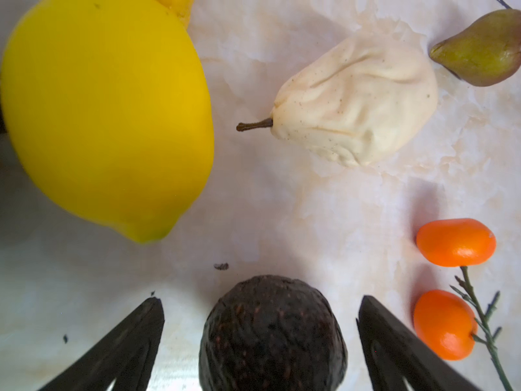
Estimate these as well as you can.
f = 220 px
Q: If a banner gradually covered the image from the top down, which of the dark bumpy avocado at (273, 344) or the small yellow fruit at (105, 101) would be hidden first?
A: The small yellow fruit
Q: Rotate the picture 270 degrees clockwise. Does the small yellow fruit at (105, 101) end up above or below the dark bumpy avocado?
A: Below
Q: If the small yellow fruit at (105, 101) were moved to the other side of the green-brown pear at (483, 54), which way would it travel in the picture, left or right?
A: Right
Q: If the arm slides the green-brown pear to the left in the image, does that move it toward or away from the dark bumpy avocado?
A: Toward
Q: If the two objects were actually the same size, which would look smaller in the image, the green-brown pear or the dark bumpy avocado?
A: The green-brown pear
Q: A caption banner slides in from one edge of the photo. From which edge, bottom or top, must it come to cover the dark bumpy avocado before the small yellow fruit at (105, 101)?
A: Bottom
